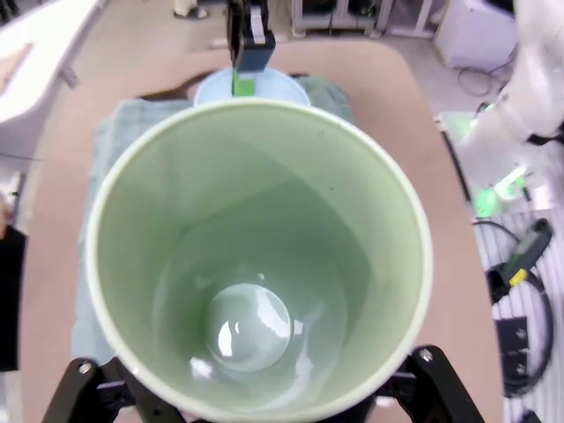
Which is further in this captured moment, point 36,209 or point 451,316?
point 36,209

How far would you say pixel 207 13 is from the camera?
1.953 metres

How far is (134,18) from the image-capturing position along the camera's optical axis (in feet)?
6.694

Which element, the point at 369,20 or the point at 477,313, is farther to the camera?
the point at 369,20

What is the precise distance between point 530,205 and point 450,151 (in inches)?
7.93

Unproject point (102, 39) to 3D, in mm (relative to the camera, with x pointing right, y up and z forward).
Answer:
(-1344, 1394, 1960)

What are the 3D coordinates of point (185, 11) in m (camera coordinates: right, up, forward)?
(-0.649, 1.489, 1.912)

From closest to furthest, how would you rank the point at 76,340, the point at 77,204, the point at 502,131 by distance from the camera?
1. the point at 76,340
2. the point at 77,204
3. the point at 502,131

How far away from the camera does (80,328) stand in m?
0.304

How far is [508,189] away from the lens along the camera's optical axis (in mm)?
487

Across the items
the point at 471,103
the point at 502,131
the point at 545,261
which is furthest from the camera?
the point at 471,103

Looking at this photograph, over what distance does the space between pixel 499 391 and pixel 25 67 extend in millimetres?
1106

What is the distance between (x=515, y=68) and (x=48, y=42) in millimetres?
1026

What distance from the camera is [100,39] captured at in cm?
196.2

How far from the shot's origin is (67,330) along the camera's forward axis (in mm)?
312

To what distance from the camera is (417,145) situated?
39.6cm

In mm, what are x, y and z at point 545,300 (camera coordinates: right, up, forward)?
(506, -154, 430)

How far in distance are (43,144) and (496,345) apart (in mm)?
2168

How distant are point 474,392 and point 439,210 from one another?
0.223m

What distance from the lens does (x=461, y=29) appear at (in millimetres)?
1379

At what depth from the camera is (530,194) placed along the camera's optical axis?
0.475 m

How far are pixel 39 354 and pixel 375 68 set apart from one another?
0.635 meters
